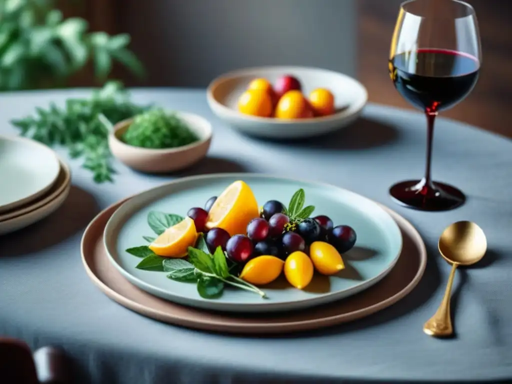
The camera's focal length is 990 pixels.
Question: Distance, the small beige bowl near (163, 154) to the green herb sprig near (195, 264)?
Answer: roughly 23.9 cm

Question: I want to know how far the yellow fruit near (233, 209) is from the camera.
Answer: Close to 87.4 cm.

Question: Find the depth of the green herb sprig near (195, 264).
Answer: It's roughly 81.6 cm from the lens.

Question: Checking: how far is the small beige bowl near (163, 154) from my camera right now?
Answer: I'd say 102.9 cm.

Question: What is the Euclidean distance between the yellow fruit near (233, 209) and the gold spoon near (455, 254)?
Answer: ~20.0 cm

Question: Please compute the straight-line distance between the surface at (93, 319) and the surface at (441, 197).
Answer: Roughly 38.7 cm.

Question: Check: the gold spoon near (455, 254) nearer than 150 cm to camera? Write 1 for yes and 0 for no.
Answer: 1

